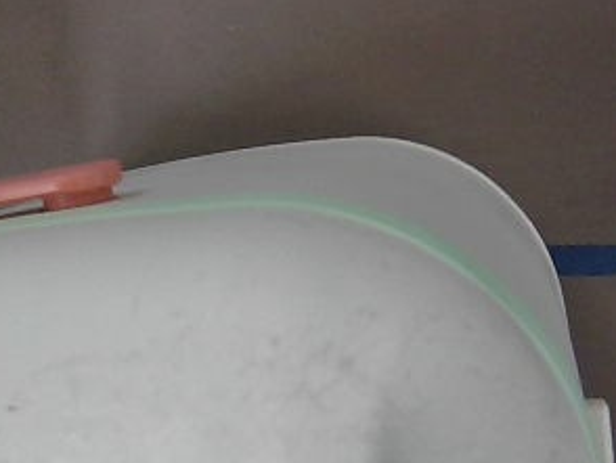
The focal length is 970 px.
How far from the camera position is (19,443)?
0.157 m

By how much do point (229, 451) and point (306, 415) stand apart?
0.045 feet

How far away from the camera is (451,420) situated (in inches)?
5.76

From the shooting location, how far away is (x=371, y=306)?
149 mm

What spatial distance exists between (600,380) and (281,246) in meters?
0.198

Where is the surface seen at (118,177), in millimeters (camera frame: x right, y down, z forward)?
(-38, -11, 196)

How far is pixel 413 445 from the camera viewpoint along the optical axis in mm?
146

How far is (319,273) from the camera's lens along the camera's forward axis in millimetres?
151

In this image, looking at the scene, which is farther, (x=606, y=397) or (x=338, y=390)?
(x=606, y=397)

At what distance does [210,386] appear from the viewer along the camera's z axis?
0.149 meters

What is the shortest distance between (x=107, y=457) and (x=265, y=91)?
0.191 meters

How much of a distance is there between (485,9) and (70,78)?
141mm

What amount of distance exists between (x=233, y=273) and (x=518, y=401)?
0.048 m

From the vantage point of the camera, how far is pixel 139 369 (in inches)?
5.98

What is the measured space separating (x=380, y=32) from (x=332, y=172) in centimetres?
6.2

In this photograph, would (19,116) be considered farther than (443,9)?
Yes

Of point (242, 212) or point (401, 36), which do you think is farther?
point (401, 36)

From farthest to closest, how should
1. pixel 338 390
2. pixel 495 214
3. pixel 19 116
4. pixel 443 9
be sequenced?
1. pixel 19 116
2. pixel 443 9
3. pixel 495 214
4. pixel 338 390

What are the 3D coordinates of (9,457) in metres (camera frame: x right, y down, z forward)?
(-0.050, 0.038, 0.158)

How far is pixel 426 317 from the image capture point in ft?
0.491

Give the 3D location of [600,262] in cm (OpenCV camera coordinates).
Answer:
(9.2, 1.0, 31.3)

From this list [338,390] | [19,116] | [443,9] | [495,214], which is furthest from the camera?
[19,116]

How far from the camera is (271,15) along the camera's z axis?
1.048 ft
